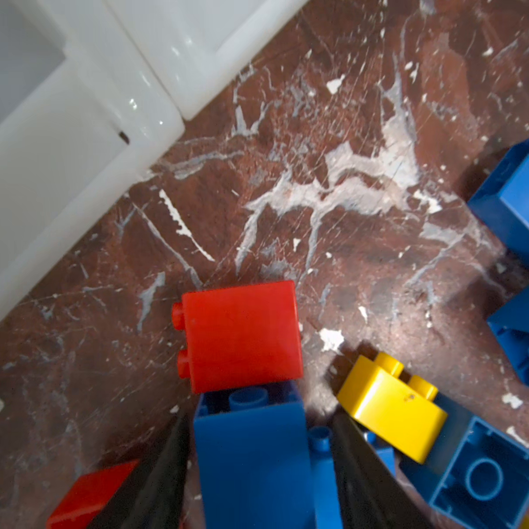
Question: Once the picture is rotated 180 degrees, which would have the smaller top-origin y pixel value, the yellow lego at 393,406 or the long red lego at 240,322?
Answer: the yellow lego

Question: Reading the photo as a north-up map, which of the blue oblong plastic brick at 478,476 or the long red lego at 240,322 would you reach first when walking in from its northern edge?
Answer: the long red lego

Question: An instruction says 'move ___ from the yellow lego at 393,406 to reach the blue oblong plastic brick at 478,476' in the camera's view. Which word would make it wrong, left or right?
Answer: left

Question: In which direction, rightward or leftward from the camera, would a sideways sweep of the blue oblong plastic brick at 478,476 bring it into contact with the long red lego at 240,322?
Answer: leftward

